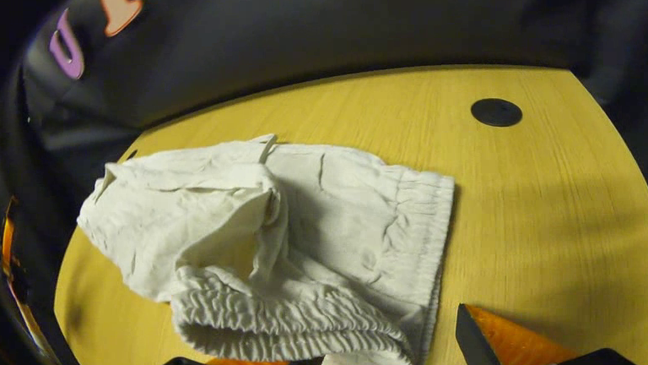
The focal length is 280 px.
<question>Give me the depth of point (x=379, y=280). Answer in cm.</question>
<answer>15.8 cm.</answer>
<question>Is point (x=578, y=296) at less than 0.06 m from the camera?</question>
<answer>No.</answer>
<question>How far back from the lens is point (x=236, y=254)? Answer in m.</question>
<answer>It's 0.157 m away.</answer>
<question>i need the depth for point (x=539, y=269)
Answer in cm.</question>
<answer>Close to 11.6 cm.</answer>
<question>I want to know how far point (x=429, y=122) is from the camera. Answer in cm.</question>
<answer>I'd estimate 26.1 cm.</answer>
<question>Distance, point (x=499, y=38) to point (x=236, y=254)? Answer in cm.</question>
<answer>I get 40.3 cm.</answer>
